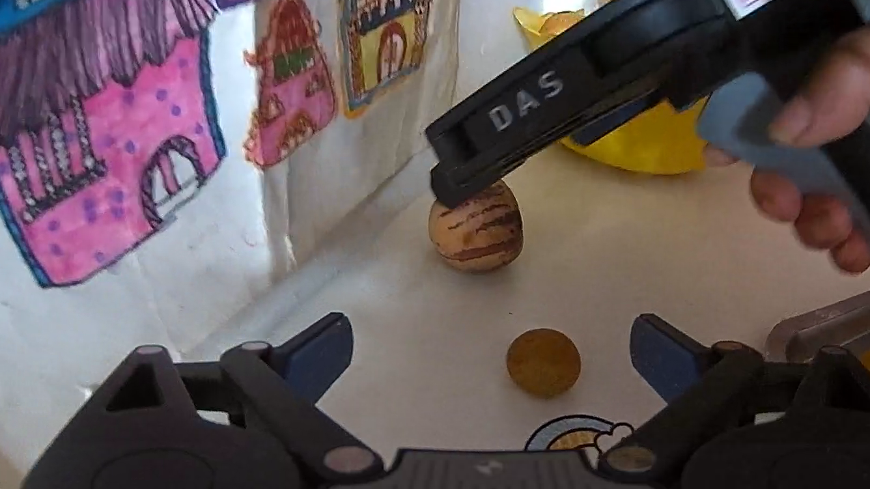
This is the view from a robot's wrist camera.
Question: For the log: distance between the metal tray at (838, 324) and the small round brown fruit at (543, 363) in mm?
Answer: Approx. 178 millimetres

Question: Jaw opening for the small round brown fruit at (543, 363) in mm?
Answer: Approx. 29 millimetres

Question: Depth of the small round brown fruit at (543, 363) from the viewer in mm?
Answer: Approx. 174 millimetres

Question: How far is the metal tray at (838, 324) from where the picture was taken in mm?
Answer: Approx. 211 millimetres

